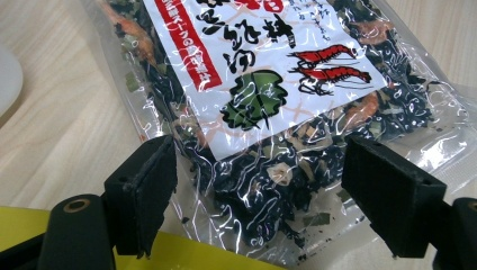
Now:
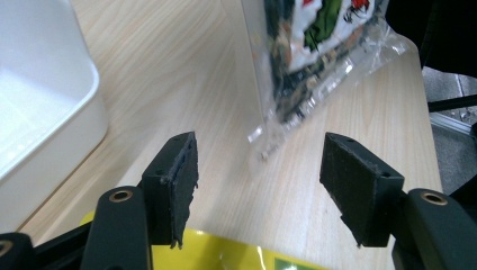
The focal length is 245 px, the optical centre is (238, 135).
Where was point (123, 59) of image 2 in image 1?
out of view
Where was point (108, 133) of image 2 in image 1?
[33, 88]
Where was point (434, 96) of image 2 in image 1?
out of view
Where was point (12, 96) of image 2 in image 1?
out of view
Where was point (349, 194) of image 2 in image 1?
on the gripper
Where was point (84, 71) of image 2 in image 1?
out of view
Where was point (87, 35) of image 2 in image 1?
out of view
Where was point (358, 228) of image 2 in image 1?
on the gripper
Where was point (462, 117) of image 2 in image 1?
out of view
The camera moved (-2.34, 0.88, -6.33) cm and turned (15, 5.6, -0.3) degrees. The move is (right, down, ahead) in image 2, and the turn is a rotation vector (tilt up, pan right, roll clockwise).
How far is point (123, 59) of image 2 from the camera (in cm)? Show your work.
Match in image 1: out of view, so can't triangulate
Depth by eye ≈ 22.8 cm
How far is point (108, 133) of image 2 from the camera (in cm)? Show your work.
Match in image 1: (33, 88)
Lens distortion: small
Without the rotation = (33, 88) rotated by (-15, -5.6, 0.3) degrees = (-7, 150)
Disparity in x = -7 - 108 = -115 px
Pixels from centre = -7 - 238 = -245 px
Depth = (focal length · move right - pixels from centre · move ahead) / disparity = (245 · (-2.34) - (-245) · (-6.33)) / (-115) = (-573.3 - 1550.85) / (-115) = -2124.15 / (-115) = 18.5 cm
